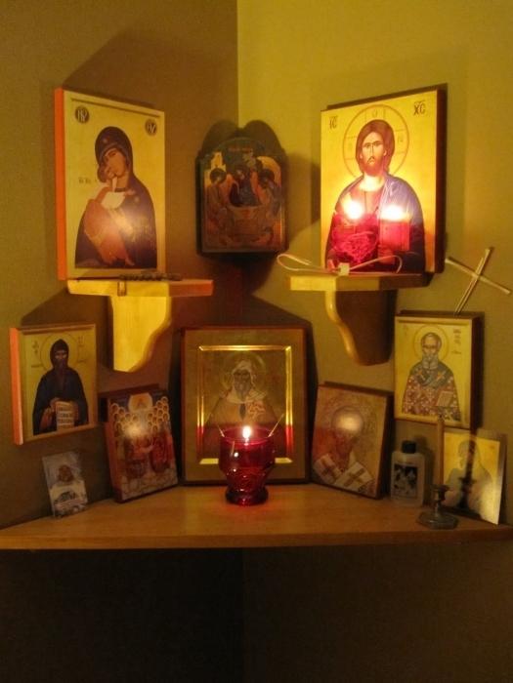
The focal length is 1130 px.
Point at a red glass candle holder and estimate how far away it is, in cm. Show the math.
Location: (246, 463)
Opposite edges: (246, 426), (246, 504)
Apparent span = 504 - 426 = 78 px
Physical span ≈ 10.4 cm
Depth = focal length × physical span / apparent span = 1130 × 10.4 / 78 = 150.7 cm
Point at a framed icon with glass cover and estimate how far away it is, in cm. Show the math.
Location: (242, 395)
Opposite edges: (221, 481), (246, 327)
Apparent span = √((246 - 221)² + (481 - 327)²) = 156 px
Physical span ≈ 22.0 cm
Depth = focal length × physical span / apparent span = 1130 × 22.0 / 156 = 159.4 cm
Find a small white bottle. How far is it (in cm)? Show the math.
Location: (407, 475)
Opposite edges: (407, 441), (407, 504)
Apparent span = 504 - 441 = 63 px
Physical span ≈ 8.4 cm
Depth = focal length × physical span / apparent span = 1130 × 8.4 / 63 = 150.7 cm
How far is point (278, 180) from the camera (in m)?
1.579
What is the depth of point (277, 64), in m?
1.597
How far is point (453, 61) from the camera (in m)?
1.428
